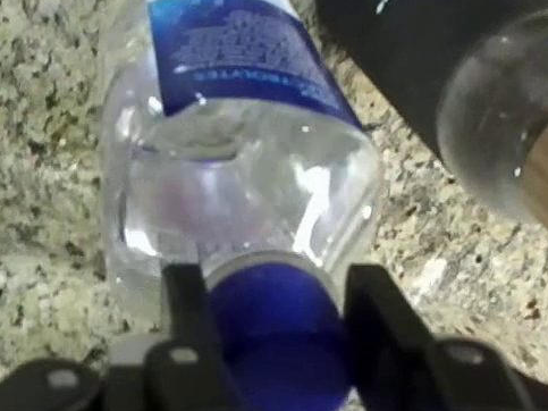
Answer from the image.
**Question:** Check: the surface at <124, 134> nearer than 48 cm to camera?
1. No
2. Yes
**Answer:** 2. Yes

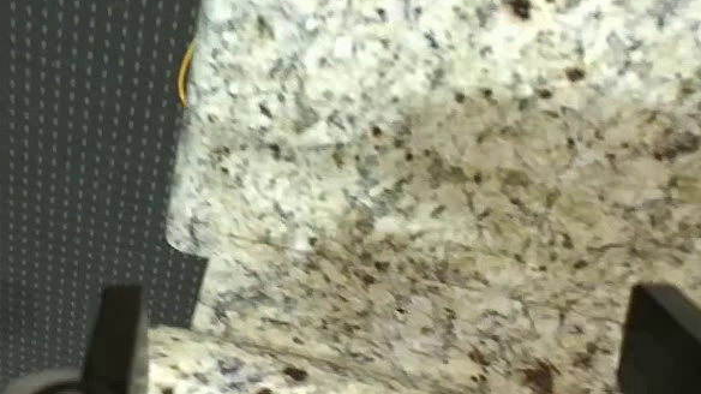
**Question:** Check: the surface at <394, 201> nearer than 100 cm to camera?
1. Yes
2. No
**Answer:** 1. Yes

